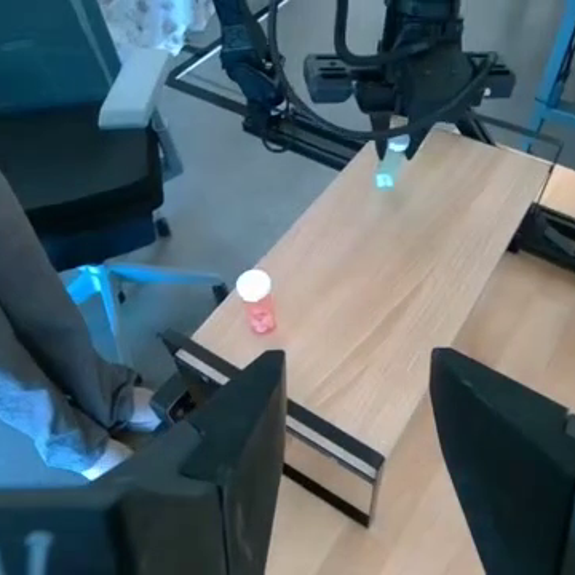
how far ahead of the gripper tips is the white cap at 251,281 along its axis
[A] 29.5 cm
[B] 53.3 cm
[A]
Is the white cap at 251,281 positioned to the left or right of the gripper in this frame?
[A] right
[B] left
[B]
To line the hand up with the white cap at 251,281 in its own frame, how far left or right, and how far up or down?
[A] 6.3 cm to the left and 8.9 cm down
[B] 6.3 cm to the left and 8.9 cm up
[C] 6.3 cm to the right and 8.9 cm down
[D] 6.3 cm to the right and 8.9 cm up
[A]
